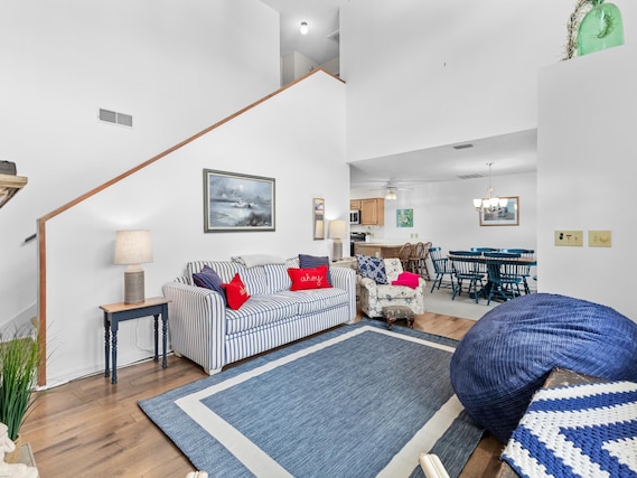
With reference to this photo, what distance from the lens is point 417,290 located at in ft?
14.7

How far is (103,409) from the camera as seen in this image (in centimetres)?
238

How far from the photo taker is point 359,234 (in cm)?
910

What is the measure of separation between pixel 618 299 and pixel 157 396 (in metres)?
3.38

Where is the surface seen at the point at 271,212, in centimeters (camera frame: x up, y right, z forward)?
(37, -64, 455)

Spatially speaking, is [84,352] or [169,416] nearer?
[169,416]

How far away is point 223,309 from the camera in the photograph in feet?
9.53

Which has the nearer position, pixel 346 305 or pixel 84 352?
pixel 84 352

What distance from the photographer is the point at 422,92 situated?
469 cm

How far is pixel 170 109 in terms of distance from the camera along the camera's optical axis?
450 centimetres

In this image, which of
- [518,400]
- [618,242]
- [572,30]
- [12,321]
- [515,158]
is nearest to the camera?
[518,400]

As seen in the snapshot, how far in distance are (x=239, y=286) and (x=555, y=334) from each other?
8.44 ft

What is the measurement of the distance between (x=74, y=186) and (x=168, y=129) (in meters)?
1.39

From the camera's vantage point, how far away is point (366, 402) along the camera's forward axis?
2365 millimetres

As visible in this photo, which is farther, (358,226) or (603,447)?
(358,226)

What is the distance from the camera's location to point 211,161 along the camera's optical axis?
3.87 m

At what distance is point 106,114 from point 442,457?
461 cm

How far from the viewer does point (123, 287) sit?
318 centimetres

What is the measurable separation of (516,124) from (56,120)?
512 cm

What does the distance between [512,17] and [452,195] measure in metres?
4.11

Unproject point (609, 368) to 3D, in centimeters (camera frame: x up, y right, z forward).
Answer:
(-56, 125, 139)

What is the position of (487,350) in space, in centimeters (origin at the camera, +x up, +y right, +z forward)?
(-61, 93, 179)

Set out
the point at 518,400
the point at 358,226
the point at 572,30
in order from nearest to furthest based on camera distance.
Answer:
the point at 518,400 → the point at 572,30 → the point at 358,226
